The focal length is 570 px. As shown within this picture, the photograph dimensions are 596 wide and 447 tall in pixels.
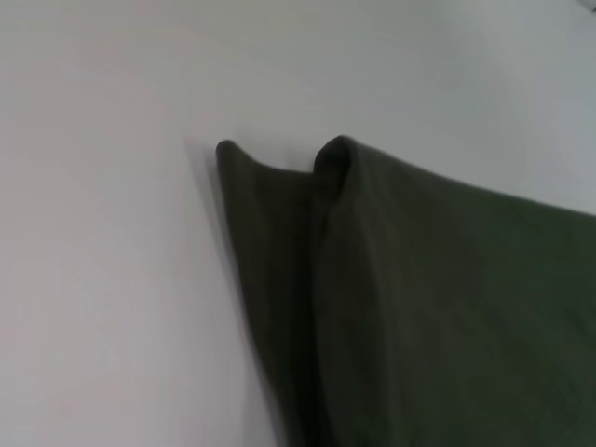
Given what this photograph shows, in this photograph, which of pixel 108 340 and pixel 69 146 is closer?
pixel 108 340

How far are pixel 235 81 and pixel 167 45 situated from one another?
0.042 metres

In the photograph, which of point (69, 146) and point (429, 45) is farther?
point (429, 45)

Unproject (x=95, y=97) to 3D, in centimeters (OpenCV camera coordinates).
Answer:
(-9.1, -6.1, 26.6)

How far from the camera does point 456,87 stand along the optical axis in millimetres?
509

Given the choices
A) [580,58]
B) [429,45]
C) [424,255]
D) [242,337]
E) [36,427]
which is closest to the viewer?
[36,427]

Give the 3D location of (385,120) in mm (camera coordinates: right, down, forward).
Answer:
(66, -76, 403)

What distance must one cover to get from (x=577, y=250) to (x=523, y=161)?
0.307 ft

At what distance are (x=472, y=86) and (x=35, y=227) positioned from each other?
43.2cm

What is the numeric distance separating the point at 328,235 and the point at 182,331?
9.2 centimetres

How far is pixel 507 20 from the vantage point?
718 millimetres

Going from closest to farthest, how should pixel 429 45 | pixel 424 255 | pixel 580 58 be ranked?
pixel 424 255 < pixel 429 45 < pixel 580 58

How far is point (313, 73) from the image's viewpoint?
38.9 cm

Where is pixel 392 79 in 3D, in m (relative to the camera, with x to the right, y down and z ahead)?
(0.080, -0.117, 0.449)

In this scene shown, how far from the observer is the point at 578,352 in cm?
35.3

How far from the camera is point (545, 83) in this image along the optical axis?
2.138 ft

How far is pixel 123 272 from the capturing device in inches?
8.65

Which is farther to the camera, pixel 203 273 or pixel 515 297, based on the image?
pixel 515 297

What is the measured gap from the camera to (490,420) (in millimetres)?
276

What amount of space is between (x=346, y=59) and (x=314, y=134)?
113 mm

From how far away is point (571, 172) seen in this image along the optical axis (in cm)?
53.0

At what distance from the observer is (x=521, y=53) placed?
2.192 feet
